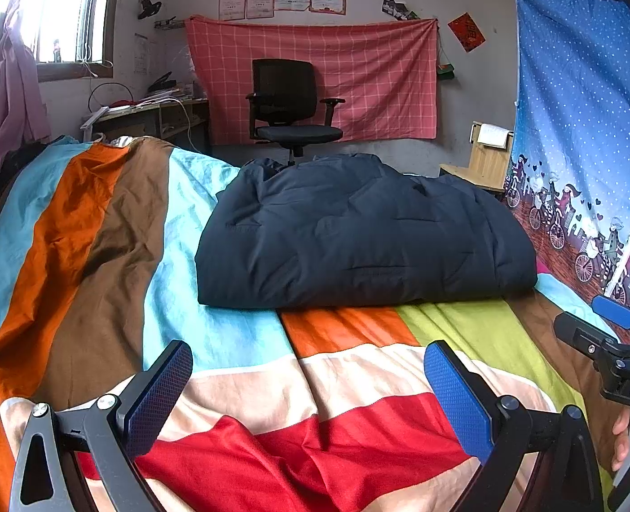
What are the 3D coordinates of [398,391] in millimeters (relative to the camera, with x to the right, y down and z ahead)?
(88, 140, 252)

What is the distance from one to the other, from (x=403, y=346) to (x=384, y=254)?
11.2cm

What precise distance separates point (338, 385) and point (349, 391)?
1.4 cm

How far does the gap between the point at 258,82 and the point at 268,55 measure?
0.305 m

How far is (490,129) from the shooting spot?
1.251m

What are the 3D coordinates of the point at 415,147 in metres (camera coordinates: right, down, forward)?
(0.870, -0.931, 2.138)

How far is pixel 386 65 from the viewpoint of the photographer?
171.1cm

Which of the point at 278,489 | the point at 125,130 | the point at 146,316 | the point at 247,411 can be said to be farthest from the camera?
the point at 125,130

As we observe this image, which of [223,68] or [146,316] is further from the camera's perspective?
[223,68]

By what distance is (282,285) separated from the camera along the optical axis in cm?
31.9

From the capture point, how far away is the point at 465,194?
1.327 feet

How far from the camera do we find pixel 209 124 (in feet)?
5.583

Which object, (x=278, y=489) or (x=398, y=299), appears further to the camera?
(x=398, y=299)

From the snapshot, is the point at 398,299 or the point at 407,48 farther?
the point at 407,48

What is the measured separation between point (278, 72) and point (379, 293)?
176.4 cm

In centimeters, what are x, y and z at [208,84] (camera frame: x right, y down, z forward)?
(-72.5, -120.0, 154.4)

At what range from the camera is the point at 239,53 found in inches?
58.53

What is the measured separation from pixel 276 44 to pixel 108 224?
1.785 m

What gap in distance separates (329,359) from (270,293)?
0.339 feet

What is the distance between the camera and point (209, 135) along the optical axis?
1.750 metres

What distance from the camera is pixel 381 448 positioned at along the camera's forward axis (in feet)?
0.633

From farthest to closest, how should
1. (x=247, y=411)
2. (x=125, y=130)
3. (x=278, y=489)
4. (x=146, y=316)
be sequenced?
(x=125, y=130)
(x=146, y=316)
(x=247, y=411)
(x=278, y=489)

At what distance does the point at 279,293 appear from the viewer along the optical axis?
0.322 metres
